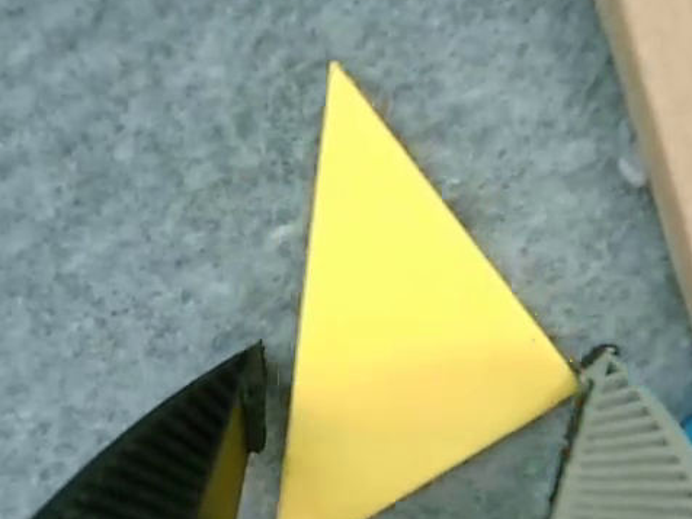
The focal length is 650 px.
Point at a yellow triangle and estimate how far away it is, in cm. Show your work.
Position in the image: (423, 362)
Opposite edges: (302, 315), (550, 344)
Apparent size = sqrt((550 - 302)**2 + (344 - 315)**2) = 250 px
Actual size ~ 4.3 cm
Distance from the camera = focal length * actual size / apparent size = 650 * 4.3 / 250 = 11.2 cm
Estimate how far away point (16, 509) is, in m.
0.14
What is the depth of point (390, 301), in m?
0.11
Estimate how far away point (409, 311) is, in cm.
11.1
